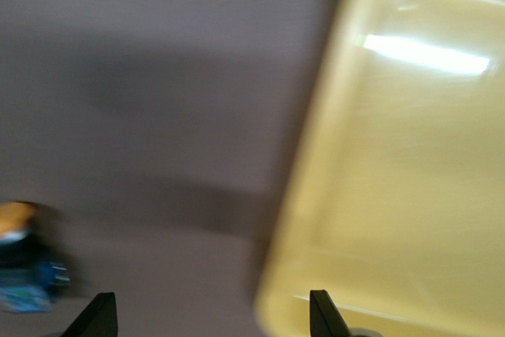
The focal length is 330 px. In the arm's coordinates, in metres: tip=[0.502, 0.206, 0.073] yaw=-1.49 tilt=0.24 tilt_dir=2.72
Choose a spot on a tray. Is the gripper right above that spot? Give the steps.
Tray: at (403, 185)
Spot straight below the gripper: (231, 225)
Error right in the picture ≈ 0.113 m
Error up in the picture ≈ 0.034 m
Picture right, in the arm's axes = (cos(yaw), sin(yaw)) = (cos(-1.49), sin(-1.49)) = (0.081, -0.997)
Picture up, in the arm's axes = (-sin(yaw), cos(yaw)) = (0.997, 0.081)
Move = error right × picture right + error up × picture up = 0.113 × (0.081, -0.997) + 0.034 × (0.997, 0.081) = (0.043, -0.110) m
New position = tip + move = (0.502, 0.206) + (0.043, -0.110) = (0.545, 0.096) m
Length of the move = √(0.043² + (-0.110)²) = 0.118 m
Lined up (within 0.02 m)? 0.118 ≥ 0.02, so no
